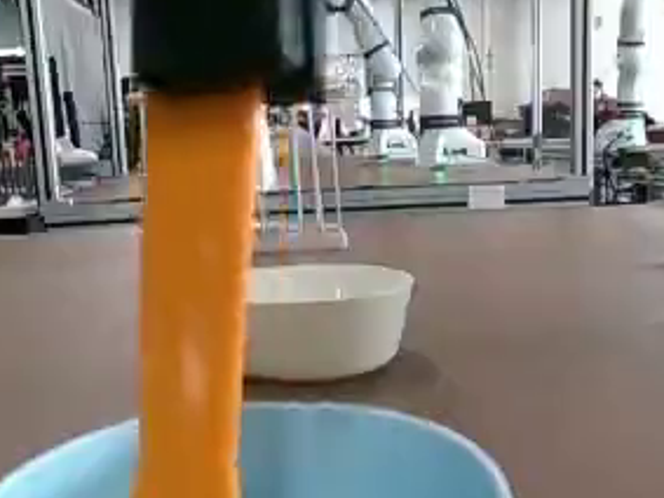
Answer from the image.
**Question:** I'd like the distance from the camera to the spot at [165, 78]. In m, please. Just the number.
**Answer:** 0.111

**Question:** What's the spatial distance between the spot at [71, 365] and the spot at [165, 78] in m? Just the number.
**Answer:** 0.464

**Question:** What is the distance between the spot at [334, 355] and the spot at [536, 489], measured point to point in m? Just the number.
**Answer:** 0.167

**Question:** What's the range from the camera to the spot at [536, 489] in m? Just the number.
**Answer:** 0.331

